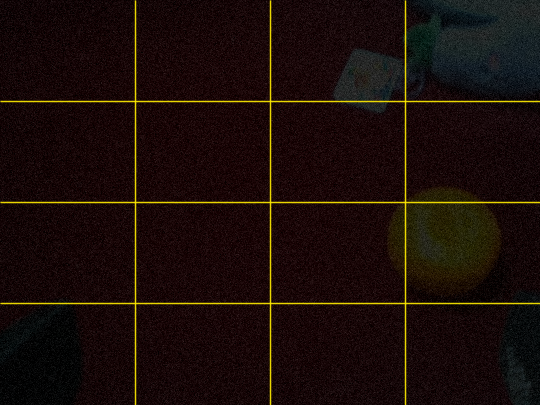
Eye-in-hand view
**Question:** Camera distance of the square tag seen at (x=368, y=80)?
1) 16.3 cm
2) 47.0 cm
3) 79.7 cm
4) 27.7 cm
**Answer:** 2)

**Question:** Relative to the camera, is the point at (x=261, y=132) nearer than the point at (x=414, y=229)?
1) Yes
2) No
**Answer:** 2)

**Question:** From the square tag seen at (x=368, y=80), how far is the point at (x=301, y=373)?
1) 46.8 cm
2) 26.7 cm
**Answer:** 2)

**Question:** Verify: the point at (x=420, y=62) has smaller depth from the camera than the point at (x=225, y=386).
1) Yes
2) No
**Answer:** 2)

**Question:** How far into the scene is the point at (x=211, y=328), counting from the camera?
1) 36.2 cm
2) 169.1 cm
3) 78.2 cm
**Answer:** 1)

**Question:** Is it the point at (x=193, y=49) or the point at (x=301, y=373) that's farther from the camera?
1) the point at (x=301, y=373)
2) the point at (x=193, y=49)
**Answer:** 2)

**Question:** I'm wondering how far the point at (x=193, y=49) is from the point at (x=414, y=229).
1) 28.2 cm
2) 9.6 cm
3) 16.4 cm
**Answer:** 1)

